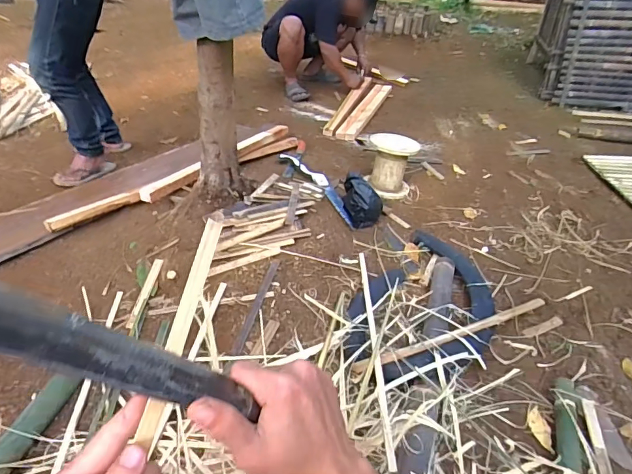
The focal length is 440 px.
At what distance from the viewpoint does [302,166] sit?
179.9cm

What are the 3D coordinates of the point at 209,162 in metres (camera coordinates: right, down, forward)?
(-0.330, -0.231, 1.361)

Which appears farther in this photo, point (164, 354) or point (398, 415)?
point (398, 415)

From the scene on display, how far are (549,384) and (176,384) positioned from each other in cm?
103.4

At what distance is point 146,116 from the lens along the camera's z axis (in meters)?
2.472

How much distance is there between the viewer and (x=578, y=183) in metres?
2.034

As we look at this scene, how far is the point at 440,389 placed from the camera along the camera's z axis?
94.7cm

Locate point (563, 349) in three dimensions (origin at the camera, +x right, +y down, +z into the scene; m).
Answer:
(0.656, 0.299, 1.170)

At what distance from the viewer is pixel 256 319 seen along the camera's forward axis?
1.135 meters

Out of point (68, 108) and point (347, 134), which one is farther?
point (347, 134)

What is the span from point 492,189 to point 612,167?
0.709m

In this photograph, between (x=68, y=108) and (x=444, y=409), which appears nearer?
(x=444, y=409)

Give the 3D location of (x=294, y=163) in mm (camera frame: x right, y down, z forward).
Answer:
(-89, -307, 1845)

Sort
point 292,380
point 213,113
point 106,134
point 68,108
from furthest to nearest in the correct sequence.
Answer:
1. point 106,134
2. point 68,108
3. point 213,113
4. point 292,380

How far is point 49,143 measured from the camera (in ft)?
6.920

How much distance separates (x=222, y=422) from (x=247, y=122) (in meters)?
2.144

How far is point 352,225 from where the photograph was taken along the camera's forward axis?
1.558 m

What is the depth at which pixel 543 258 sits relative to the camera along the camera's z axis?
150.5cm

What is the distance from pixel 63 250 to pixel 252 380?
1.304 metres

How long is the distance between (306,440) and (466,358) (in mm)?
796

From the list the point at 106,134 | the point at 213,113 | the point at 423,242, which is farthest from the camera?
the point at 106,134

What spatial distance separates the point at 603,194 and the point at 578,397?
1292mm

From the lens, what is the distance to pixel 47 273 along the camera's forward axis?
1.301 meters
